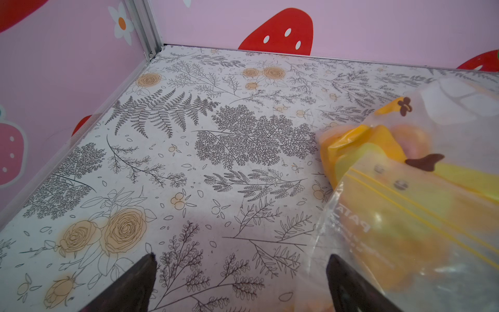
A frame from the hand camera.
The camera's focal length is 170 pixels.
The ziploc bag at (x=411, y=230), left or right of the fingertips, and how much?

Around 12 centimetres to the right.

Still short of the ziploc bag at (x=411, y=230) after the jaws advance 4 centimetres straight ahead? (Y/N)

N

